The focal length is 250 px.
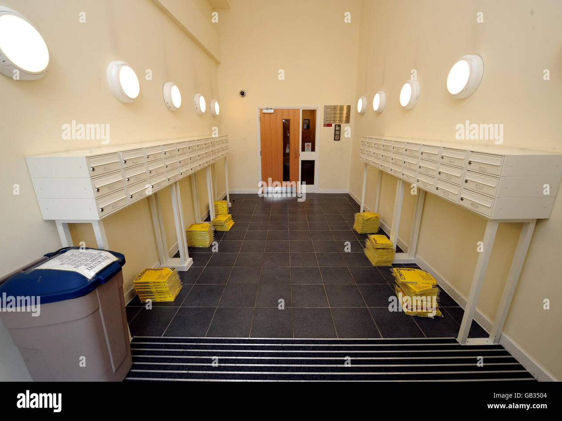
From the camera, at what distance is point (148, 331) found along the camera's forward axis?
84.8 inches

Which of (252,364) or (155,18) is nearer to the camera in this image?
(252,364)

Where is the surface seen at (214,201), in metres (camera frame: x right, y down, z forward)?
(-1.33, -0.18, 4.99)

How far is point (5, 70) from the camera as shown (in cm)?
132

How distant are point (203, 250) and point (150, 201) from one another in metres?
1.07

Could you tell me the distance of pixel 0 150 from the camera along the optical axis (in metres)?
1.35

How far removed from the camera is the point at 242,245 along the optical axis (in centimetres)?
373

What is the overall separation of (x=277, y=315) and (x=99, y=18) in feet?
9.63

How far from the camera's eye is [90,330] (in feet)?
4.47

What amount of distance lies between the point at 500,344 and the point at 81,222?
3.21 m

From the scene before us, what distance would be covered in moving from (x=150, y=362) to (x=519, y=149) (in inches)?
121

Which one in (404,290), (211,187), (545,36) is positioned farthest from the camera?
(211,187)

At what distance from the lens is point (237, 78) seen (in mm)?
5873

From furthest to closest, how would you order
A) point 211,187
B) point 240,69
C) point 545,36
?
point 240,69
point 211,187
point 545,36

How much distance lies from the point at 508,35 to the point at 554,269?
168 cm

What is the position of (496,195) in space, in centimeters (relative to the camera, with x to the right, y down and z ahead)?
(136, -10, 156)

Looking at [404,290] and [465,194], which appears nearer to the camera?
[465,194]

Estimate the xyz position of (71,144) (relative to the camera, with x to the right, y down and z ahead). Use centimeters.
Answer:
(-150, -47, 179)

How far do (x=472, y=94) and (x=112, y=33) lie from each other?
321 centimetres

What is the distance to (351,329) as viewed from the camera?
2.14 meters

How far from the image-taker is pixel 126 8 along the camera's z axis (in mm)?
2376

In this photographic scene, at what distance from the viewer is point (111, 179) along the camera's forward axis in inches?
66.6

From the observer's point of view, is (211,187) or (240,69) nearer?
(211,187)
